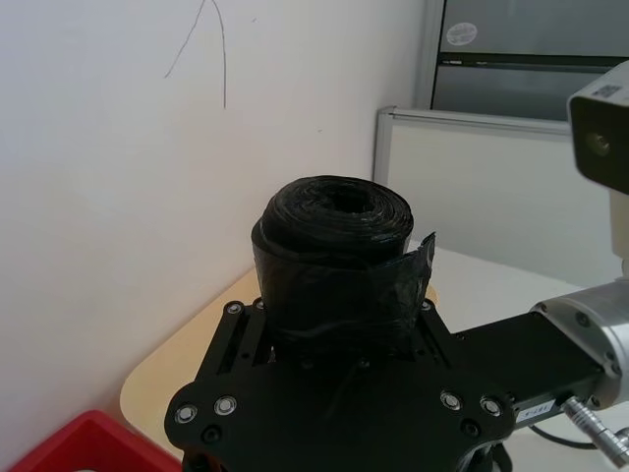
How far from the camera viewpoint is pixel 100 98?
0.30 metres

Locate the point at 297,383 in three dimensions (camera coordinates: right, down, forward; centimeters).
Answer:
(-0.5, 4.8, 12.6)

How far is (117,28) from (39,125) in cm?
9.6

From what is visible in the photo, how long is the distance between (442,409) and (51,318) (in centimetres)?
33.3

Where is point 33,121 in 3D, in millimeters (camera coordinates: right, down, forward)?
(-197, -81, 269)

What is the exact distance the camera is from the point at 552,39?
79.3 cm

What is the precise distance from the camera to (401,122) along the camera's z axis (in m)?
0.78

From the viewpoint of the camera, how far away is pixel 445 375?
128mm

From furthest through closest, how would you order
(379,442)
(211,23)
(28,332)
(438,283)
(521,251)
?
(521,251), (438,283), (211,23), (28,332), (379,442)

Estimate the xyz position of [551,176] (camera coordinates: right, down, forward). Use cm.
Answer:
(42.8, -10.8, 68.9)

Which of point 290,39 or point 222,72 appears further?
point 290,39

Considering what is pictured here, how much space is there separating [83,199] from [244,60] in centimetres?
22.9

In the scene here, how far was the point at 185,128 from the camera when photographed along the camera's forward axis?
0.39m

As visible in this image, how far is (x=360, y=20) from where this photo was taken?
62.4 centimetres

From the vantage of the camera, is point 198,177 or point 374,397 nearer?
point 374,397

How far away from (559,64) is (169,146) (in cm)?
83.3

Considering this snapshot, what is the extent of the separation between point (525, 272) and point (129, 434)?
2.228 ft

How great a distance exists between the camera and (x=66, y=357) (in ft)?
1.13

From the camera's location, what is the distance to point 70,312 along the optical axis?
1.103 ft

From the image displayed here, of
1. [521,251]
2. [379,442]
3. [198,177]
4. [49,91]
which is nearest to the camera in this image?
[379,442]

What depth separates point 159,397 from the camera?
0.41 metres

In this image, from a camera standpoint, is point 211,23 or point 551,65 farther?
point 551,65

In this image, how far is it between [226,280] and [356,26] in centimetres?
44.9
